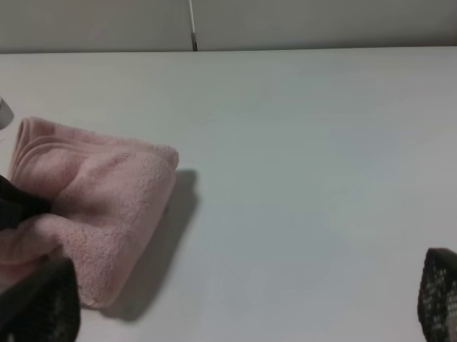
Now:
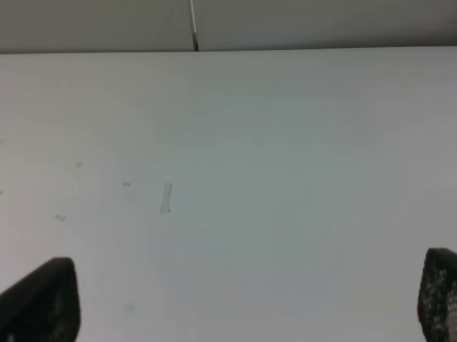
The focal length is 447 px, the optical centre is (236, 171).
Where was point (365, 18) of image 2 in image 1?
[365, 17]
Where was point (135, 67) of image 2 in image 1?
[134, 67]
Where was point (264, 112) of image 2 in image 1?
[263, 112]
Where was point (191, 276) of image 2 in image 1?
[190, 277]
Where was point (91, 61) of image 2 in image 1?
[90, 61]
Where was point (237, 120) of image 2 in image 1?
[237, 121]
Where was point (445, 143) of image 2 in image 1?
[444, 143]
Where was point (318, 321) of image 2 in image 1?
[317, 321]
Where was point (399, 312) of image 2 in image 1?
[398, 313]
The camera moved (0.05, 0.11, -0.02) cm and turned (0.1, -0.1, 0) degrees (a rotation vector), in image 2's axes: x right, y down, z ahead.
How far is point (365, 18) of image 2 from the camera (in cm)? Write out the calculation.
Match in image 1: (365, 17)
Lens distortion: small
With the camera's turn undone = (365, 17) rotated by (-0.1, 0.1, 0) degrees = (366, 18)
Disparity in x = 366 − 365 = 1 px, too small to triangulate
Depth ≈ 65.3 cm
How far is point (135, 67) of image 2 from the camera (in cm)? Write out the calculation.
Match in image 1: (134, 67)
Lens distortion: small
With the camera's turn undone = (134, 67) rotated by (-0.1, 0.1, 0) degrees = (135, 68)
Disparity in y = 68 − 67 = 1 px, too small to triangulate
Depth ≈ 64.2 cm
